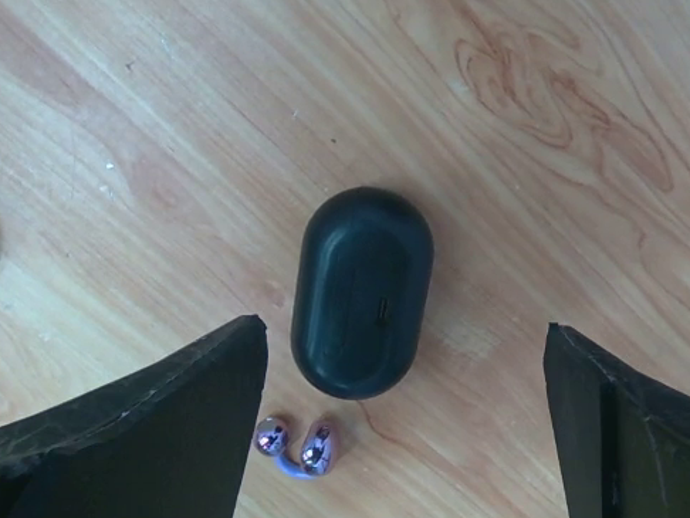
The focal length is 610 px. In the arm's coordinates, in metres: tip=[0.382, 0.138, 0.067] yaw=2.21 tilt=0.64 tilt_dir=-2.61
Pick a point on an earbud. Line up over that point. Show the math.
Earbud: at (271, 437)
Spot straight below the gripper: (398, 299)
Gap right in the image ~ -0.044 m
Gap up in the image ~ -0.052 m
Image right, in the arm's axes = (cos(yaw), sin(yaw)) = (cos(2.21), sin(2.21)) = (-0.597, 0.803)
Image up, in the arm's axes = (-sin(yaw), cos(yaw)) = (-0.803, -0.597)
Move = gap right * image right + gap up * image up = -0.044 * (-0.597, 0.803) + (-0.052) * (-0.803, -0.597) = (0.068, -0.004) m
Target = tip + move = (0.382, 0.138) + (0.068, -0.004) = (0.450, 0.134) m
Distance to move = sqrt(0.068**2 + (-0.004)**2) = 0.068 m
Already lined up (within 0.02 m)? 0.068 >= 0.02, so no
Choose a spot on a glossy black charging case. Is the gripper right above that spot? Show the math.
Glossy black charging case: at (368, 239)
Spot straight below the gripper: (398, 299)
Gap right in the image ~ -0.008 m
Gap up in the image ~ 0.019 m
Image right, in the arm's axes = (cos(yaw), sin(yaw)) = (cos(2.21), sin(2.21)) = (-0.597, 0.803)
Image up, in the arm's axes = (-sin(yaw), cos(yaw)) = (-0.803, -0.597)
Move = gap right * image right + gap up * image up = -0.008 * (-0.597, 0.803) + 0.019 * (-0.803, -0.597) = (-0.010, -0.018) m
Target = tip + move = (0.382, 0.138) + (-0.010, -0.018) = (0.372, 0.120) m
Distance to move = sqrt((-0.010)**2 + (-0.018)**2) = 0.021 m
Lined up (within 0.02 m)? 0.021 >= 0.02, so no
